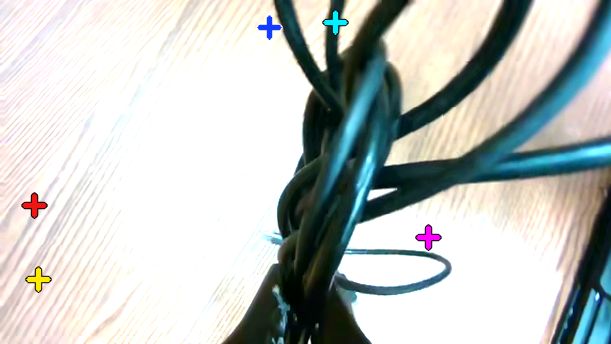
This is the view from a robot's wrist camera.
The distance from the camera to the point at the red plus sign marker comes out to 275 mm.
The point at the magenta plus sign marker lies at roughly 301 mm from the camera.
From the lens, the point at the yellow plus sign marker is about 264 mm away.
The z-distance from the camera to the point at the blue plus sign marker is 329 mm.
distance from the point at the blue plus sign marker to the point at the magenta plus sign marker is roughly 270 mm
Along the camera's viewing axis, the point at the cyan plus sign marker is 332 mm out.
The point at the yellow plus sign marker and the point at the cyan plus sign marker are 370 mm apart.
